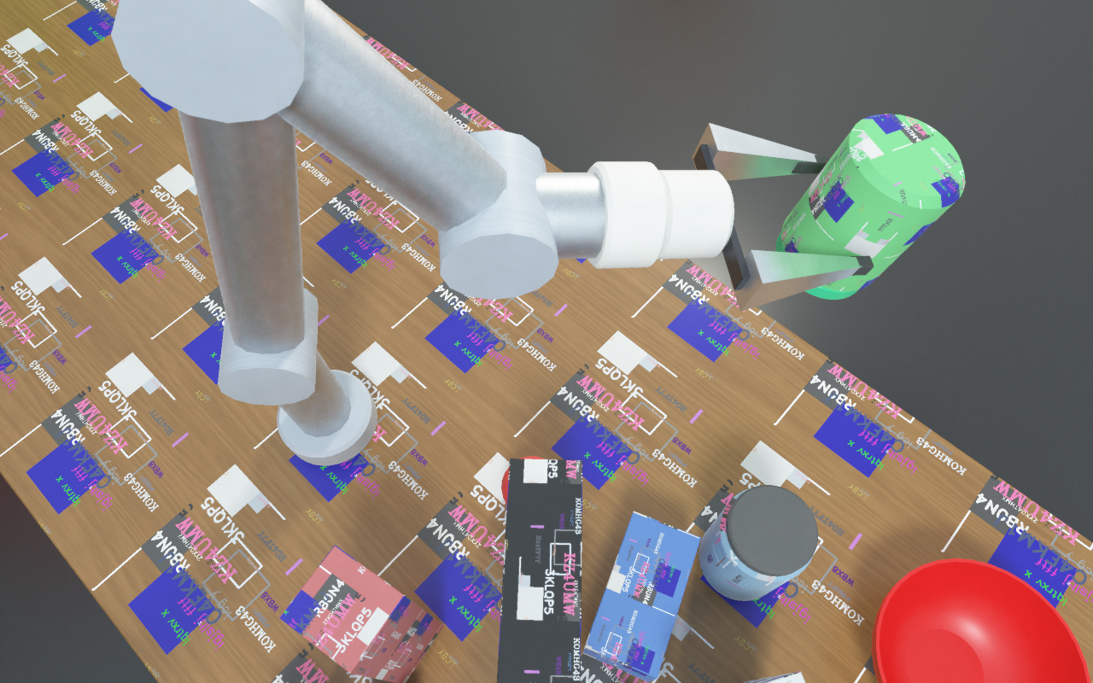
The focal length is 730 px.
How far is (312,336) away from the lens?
2.103 feet

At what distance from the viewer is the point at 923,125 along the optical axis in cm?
52.3

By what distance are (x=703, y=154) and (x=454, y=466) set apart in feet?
1.399

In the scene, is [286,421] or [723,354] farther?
[723,354]

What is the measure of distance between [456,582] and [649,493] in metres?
0.219

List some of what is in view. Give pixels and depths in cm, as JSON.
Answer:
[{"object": "jar", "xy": [874, 197], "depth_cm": 49.7}]

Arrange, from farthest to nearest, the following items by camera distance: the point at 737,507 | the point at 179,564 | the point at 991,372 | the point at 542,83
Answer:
the point at 542,83 → the point at 991,372 → the point at 179,564 → the point at 737,507

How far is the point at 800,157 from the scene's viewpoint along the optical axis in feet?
1.865

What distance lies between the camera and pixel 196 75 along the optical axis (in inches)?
13.12

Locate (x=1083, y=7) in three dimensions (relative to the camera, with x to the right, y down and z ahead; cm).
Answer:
(150.5, -93.7, 204.4)

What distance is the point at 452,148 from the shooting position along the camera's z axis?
0.426 meters

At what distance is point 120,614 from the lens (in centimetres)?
72.8

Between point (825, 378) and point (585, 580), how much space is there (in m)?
0.355

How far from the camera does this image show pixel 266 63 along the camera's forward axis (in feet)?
1.087

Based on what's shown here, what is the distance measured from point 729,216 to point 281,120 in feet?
0.963

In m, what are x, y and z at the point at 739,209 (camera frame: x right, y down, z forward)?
(0.464, -0.316, 1.747)

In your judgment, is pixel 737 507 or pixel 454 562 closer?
pixel 737 507

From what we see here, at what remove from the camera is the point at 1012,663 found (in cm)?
67.7
